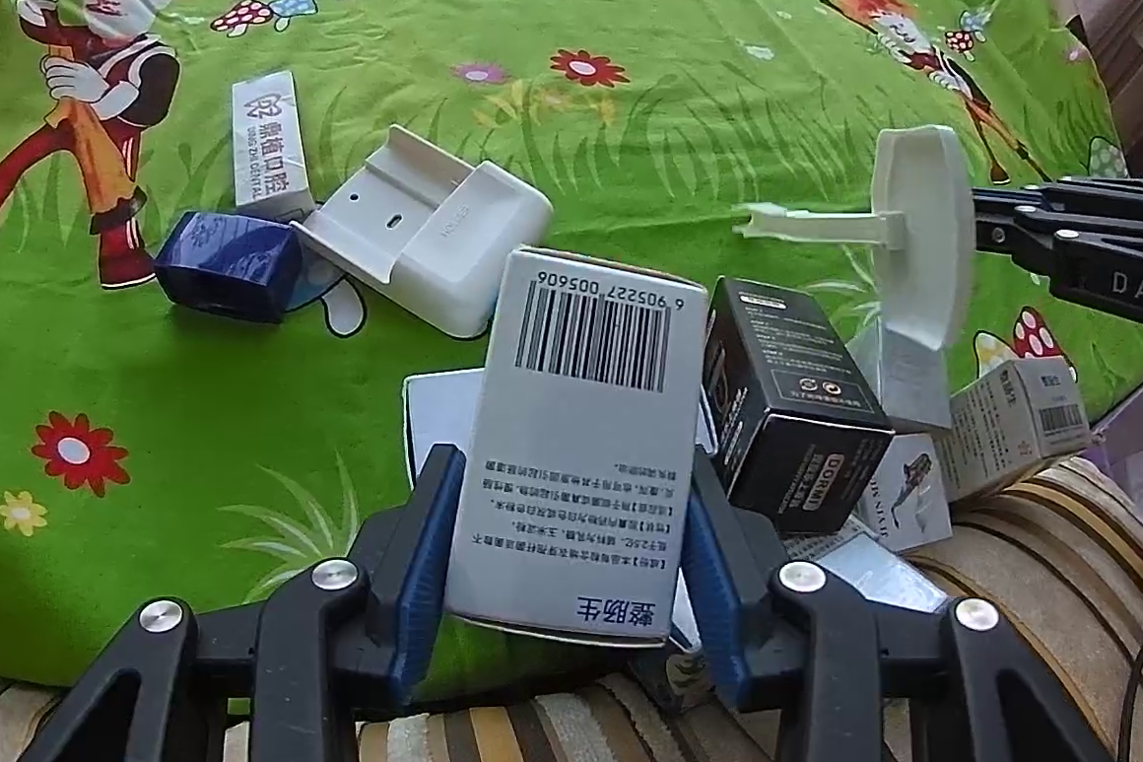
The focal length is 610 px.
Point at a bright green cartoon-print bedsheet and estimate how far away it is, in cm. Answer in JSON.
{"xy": [675, 26], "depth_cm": 34.9}
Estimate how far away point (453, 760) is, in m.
0.120
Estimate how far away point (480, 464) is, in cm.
9.8
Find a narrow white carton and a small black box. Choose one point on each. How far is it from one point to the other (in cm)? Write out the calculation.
Narrow white carton: pixel (582, 439), depth ≈ 10.1 cm
Small black box: pixel (801, 426), depth ≈ 14.0 cm
Difference in the image plane ≈ 5.6 cm
Depth difference = 14.0 - 10.1 = 3.9 cm
Distance = √(difference in the image plane² + depth difference²) = √(5.6² + 3.9²) = 6.8 cm
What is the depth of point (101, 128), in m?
0.222
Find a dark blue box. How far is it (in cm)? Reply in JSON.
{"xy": [237, 265], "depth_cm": 18.4}
